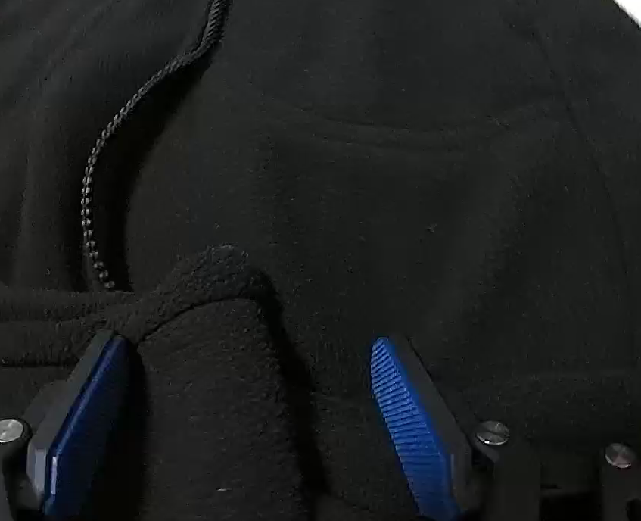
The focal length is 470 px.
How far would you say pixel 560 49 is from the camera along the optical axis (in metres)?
0.125

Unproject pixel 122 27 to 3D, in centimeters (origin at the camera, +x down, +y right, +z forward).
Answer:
(-8.9, -7.4, 15.0)

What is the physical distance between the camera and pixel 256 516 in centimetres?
8.6

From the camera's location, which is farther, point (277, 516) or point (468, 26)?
point (468, 26)

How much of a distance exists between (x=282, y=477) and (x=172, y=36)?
5.82 inches

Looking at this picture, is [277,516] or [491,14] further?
[491,14]

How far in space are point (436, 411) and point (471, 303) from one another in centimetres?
3.2

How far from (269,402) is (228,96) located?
0.301ft

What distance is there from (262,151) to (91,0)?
0.477ft

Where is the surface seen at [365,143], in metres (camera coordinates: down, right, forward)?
(-0.031, 0.013, 0.124)

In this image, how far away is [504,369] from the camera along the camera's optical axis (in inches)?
4.30

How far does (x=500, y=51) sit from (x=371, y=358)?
0.101 meters

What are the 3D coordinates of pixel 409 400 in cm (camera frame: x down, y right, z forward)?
(2.9, 1.9, 9.4)

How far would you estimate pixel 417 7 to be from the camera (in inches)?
5.61

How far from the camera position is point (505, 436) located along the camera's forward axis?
0.081 m

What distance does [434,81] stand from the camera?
0.130 metres

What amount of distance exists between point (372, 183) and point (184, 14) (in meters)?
0.105

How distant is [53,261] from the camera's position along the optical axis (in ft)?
0.403

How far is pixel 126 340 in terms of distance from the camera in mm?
108

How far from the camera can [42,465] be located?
6.4 cm
